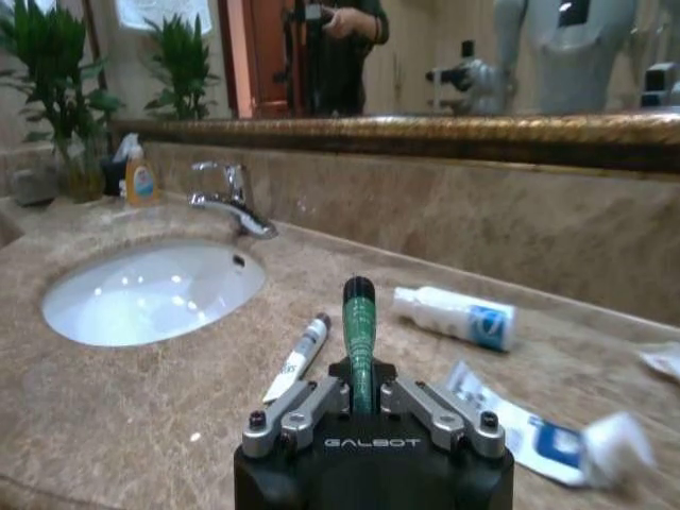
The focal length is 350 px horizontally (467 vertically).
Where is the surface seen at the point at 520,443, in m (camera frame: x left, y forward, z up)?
(-0.145, 0.281, -0.111)

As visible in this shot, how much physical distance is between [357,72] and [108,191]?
1174 mm

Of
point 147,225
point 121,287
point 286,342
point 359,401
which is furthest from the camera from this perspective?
point 147,225

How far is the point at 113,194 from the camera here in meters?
1.188

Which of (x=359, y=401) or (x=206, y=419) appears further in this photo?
(x=206, y=419)

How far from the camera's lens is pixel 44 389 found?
37.4 centimetres

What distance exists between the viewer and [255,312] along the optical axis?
1.586 ft

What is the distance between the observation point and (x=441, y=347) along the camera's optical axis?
1.291 ft

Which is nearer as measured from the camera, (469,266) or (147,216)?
(469,266)

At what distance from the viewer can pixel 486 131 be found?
47.3 cm

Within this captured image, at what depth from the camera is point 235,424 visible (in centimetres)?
31.7

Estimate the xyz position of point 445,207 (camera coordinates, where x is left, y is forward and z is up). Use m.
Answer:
(-0.161, 0.541, 0.064)

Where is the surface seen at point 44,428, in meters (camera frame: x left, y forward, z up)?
(0.284, 0.327, -0.119)

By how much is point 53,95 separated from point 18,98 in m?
0.112

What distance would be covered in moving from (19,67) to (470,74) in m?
1.380

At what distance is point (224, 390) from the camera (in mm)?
357

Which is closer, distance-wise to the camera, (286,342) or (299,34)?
(286,342)

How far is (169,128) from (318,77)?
795mm

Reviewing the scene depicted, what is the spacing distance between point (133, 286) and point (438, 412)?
72.5 cm

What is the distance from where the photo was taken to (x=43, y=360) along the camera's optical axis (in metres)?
0.419

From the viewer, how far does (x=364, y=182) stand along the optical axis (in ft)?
2.088

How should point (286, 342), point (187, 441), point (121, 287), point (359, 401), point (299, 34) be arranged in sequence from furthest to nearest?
point (299, 34), point (121, 287), point (286, 342), point (187, 441), point (359, 401)

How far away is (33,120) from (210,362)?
1162 millimetres
